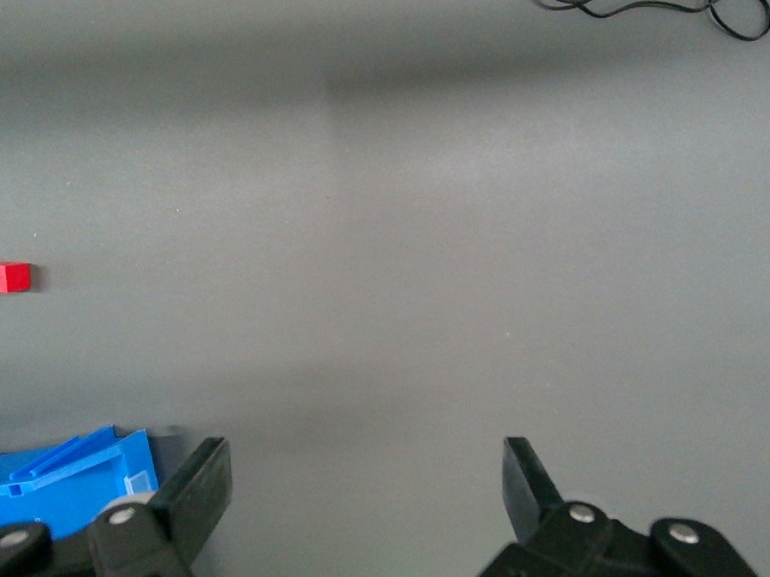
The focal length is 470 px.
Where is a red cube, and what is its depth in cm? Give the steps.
Pixel: (15, 278)
Edges: (16, 262), (16, 292)
Size in pixels = 292 - 262 = 30 px
Physical size ~ 3.9 cm
Depth = focal length * physical size / size in pixels = 470 * 3.9 / 30 = 61.1 cm
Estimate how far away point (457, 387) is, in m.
0.618
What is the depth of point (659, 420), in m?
0.610
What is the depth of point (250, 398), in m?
0.634
